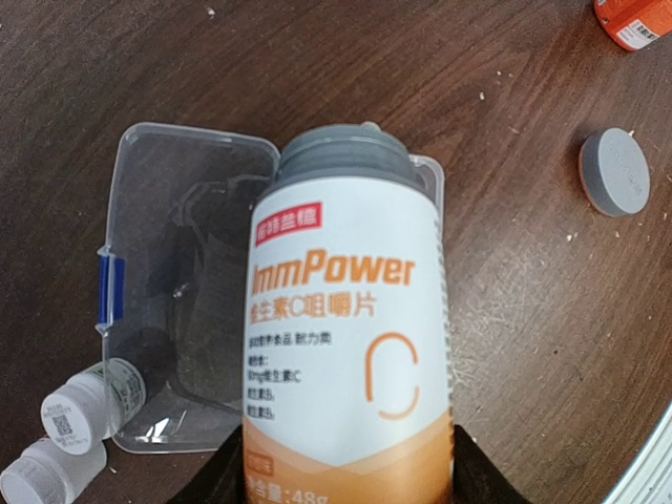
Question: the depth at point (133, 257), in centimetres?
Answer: Roughly 14.4 centimetres

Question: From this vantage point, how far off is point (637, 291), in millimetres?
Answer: Roughly 177 millimetres

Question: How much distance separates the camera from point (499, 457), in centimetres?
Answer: Roughly 16.5 centimetres

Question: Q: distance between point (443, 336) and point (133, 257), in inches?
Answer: Roughly 5.5 inches

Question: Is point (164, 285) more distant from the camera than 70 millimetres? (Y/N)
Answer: Y

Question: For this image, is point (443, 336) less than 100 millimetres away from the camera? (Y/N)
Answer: Y

